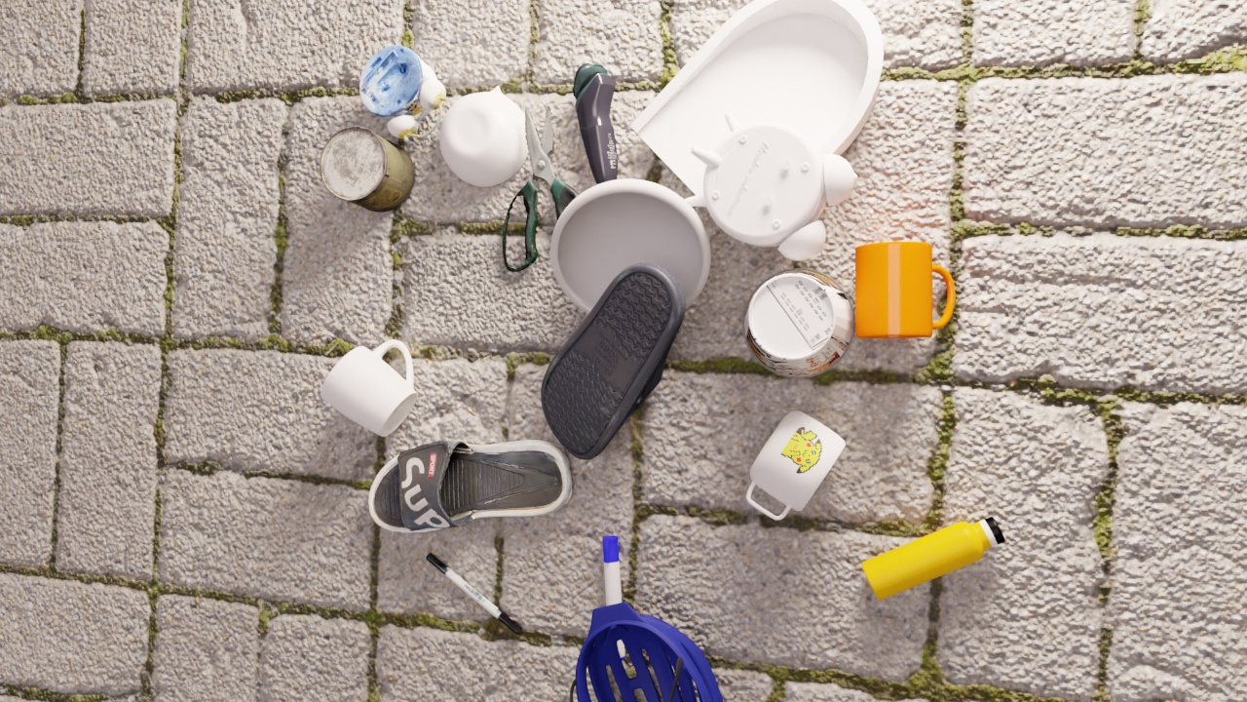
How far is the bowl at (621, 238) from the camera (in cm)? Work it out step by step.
Endpoints: (550, 246), (710, 246)
Actual size: about 17.9 cm
Apparent size = 710 - 550 = 160 px
Focal length: about 890 px
Distance = focal length * actual size / apparent size = 890 * 17.9 / 160 = 99.6 cm
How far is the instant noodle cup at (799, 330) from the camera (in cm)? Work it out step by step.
Endpoints: (744, 322), (854, 322)
Actual size: about 11.6 cm
Apparent size = 854 - 744 = 110 px
Distance = focal length * actual size / apparent size = 890 * 11.6 / 110 = 93.9 cm
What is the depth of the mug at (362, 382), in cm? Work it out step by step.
Endpoints: (402, 342), (351, 420)
Actual size: about 11.5 cm
Apparent size = sqrt((402 - 351)^2 + (420 - 342)^2) = 93 px
Distance = focal length * actual size / apparent size = 890 * 11.5 / 93 = 110.1 cm
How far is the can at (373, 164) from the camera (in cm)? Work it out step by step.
Endpoints: (322, 151), (412, 187)
Actual size: about 11.9 cm
Apparent size = sqrt((412 - 322)^2 + (187 - 151)^2) = 97 px
Distance = focal length * actual size / apparent size = 890 * 11.9 / 97 = 109.2 cm
